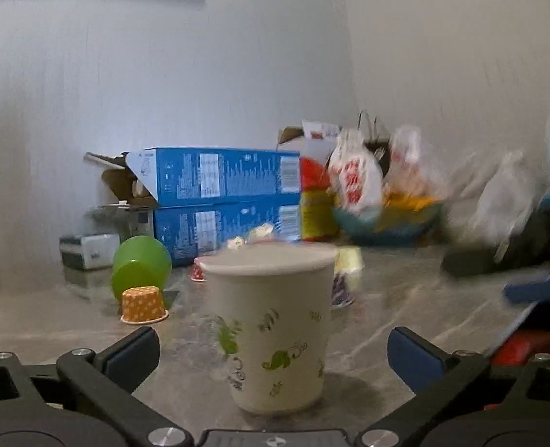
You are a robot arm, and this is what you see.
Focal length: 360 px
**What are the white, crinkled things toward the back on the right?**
Plastic bags.

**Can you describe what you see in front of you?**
A white cup with a green leafy pattern stands upside down on a grey countertop, between the two dark fingers of my gripper. Behind it are a green cup on its side, a small orange item, and stacked blue boxes. Plastic bags and other blurry clutter sit further back against a pale wall.

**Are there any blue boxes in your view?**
Yes, there are.

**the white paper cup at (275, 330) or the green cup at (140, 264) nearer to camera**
The white paper cup

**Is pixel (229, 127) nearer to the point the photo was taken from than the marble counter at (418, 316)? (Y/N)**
N

